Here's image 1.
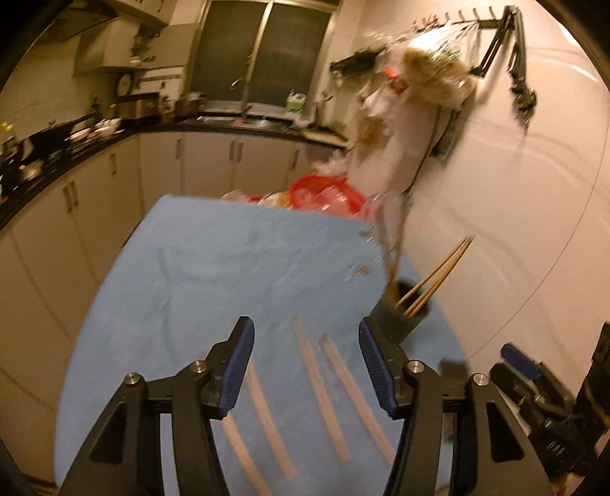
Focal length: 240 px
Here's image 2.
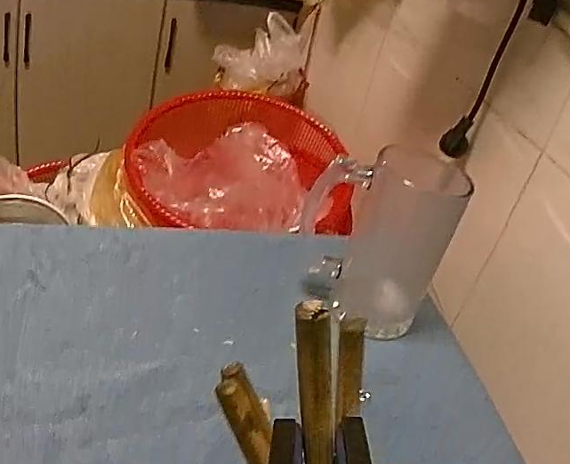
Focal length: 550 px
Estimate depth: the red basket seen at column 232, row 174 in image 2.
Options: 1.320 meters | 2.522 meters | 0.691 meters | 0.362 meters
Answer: 0.691 meters
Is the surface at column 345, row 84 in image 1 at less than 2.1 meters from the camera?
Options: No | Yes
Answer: Yes
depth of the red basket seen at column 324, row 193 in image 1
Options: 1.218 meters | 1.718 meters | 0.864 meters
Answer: 0.864 meters
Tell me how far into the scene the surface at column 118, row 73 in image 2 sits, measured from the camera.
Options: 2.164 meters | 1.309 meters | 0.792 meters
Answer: 1.309 meters
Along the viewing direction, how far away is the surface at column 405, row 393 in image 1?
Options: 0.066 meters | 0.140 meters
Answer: 0.066 meters
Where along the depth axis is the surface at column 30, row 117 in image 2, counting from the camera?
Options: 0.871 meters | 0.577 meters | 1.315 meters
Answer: 1.315 meters
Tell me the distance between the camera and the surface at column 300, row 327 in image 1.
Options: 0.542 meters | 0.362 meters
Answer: 0.362 meters
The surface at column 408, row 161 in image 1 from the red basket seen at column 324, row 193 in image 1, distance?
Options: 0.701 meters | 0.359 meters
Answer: 0.359 meters
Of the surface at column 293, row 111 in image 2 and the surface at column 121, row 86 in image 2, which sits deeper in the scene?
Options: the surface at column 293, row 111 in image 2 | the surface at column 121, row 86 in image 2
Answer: the surface at column 121, row 86 in image 2
